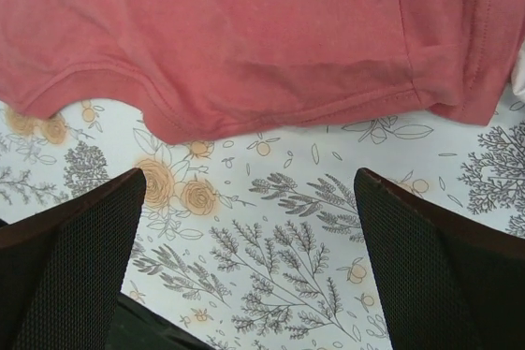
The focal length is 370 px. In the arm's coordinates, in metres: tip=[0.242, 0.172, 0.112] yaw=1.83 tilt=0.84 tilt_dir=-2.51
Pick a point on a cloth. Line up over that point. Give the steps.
Cloth: pixel (227, 18)
Going straight down, the gripper lands at: (305, 146)
Error right in the picture ≈ -0.041 m
Error up in the picture ≈ 0.078 m
Picture right, in the arm's axes = (cos(yaw), sin(yaw)) = (cos(1.83), sin(1.83)) = (-0.256, 0.967)
Picture up, in the arm's axes = (-sin(yaw), cos(yaw)) = (-0.967, -0.256)
Move = error right × picture right + error up × picture up = -0.041 × (-0.256, 0.967) + 0.078 × (-0.967, -0.256) = (-0.065, -0.060) m
New position = tip + move = (0.242, 0.172) + (-0.065, -0.060) = (0.177, 0.112) m
Distance to move = √((-0.065)² + (-0.060)²) = 0.088 m
Lined up already (within 0.02 m)? 0.088 ≥ 0.02, so no
